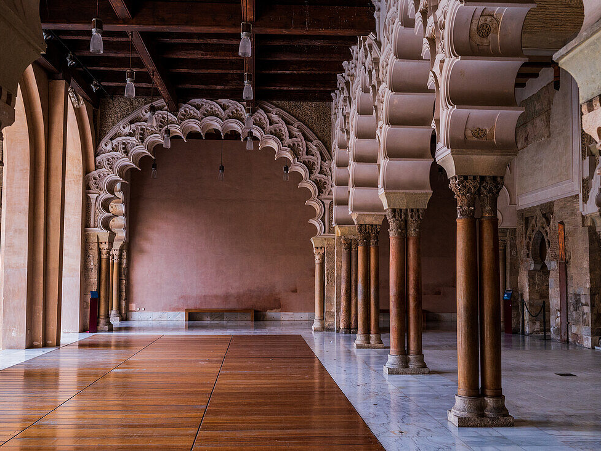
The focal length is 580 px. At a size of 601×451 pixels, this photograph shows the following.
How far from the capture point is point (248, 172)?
16.9 metres

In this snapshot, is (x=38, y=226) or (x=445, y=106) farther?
(x=38, y=226)

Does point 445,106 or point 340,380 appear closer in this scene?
point 445,106

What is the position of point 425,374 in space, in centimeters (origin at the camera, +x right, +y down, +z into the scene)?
(153, 183, 714)

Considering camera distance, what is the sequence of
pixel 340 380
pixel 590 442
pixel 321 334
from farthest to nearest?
pixel 321 334
pixel 340 380
pixel 590 442

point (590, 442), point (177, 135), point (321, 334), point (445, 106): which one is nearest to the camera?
point (590, 442)

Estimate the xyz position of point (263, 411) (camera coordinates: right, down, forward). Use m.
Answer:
(-0.33, 1.67, 5.24)

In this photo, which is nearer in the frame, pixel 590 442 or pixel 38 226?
pixel 590 442

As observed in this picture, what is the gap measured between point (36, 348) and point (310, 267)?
854 centimetres

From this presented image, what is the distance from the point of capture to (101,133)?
1278 cm

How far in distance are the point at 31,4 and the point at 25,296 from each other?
295 inches

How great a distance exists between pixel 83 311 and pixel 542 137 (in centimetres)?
1040

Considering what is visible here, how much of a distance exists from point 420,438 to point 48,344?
7915 mm

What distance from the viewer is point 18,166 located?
9.78 metres

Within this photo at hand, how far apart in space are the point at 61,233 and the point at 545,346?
353 inches

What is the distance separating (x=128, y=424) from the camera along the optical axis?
15.6 feet

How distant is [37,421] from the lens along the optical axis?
188 inches

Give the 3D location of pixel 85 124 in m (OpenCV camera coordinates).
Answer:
(-4.57, -2.14, 12.32)

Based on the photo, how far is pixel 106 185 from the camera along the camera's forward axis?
12630 mm

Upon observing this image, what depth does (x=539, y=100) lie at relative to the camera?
1212 cm

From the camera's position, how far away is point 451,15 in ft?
15.5

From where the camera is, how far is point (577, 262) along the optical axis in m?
10.8

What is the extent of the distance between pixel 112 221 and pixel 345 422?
1175cm
